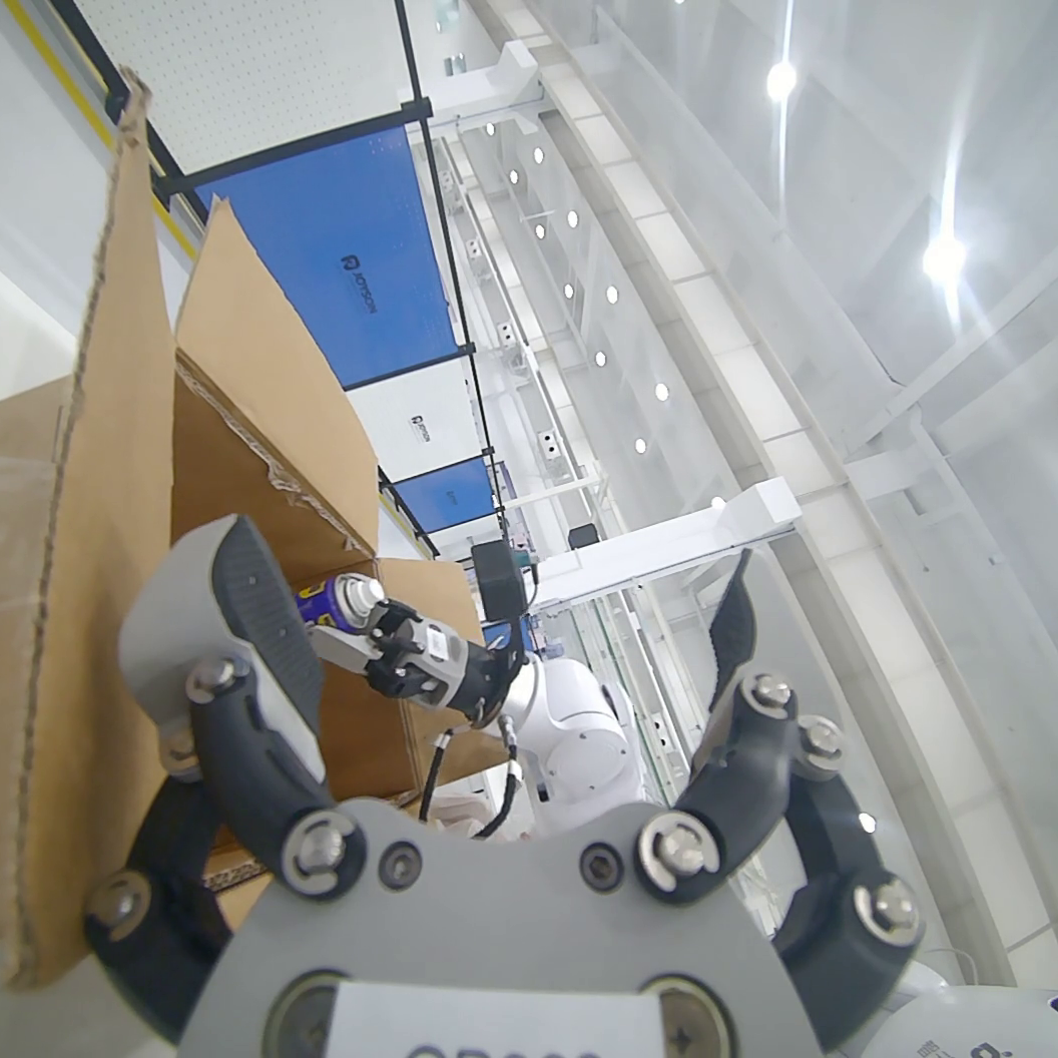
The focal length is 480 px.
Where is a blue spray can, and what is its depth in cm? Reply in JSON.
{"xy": [345, 600], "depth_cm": 36.7}
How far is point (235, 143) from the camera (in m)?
1.77
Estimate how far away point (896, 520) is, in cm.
442.5
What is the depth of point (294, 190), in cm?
198.3
